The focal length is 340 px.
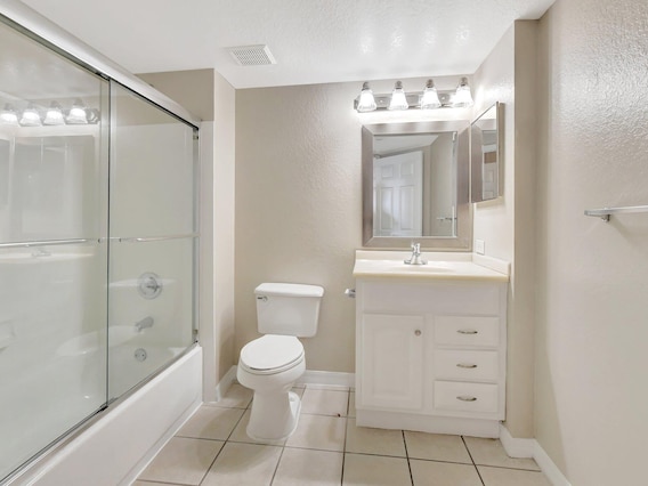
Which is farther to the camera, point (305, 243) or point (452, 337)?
point (305, 243)

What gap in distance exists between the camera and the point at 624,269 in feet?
3.77

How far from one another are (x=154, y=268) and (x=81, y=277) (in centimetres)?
39

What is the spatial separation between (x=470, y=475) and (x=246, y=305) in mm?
1619

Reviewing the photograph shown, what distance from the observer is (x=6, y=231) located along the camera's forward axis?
1235mm

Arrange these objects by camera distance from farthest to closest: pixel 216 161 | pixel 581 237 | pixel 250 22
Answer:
pixel 216 161 → pixel 250 22 → pixel 581 237

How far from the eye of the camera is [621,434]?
116 cm

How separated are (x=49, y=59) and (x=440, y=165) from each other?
213cm

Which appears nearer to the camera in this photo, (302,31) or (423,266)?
(302,31)

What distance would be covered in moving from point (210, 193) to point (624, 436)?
2147 mm

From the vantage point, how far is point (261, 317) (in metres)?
2.27

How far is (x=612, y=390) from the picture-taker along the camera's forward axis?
120cm

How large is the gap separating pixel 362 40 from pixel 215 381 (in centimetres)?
217

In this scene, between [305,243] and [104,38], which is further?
[305,243]

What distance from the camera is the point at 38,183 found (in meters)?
1.37

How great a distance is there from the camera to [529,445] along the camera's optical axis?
5.58ft

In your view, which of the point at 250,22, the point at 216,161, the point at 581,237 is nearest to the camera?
the point at 581,237

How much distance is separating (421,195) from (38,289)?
2.17 m

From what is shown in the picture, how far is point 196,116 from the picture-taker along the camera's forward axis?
2110 mm

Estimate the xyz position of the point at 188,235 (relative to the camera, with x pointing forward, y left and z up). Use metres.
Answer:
(2.06, 0.82, 0.05)

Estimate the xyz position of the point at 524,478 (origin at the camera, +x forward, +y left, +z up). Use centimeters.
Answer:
(157, -88, -104)

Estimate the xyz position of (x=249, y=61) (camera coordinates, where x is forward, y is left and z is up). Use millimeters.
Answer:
(2026, 446, 1079)

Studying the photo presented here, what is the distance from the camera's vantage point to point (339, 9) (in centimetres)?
159
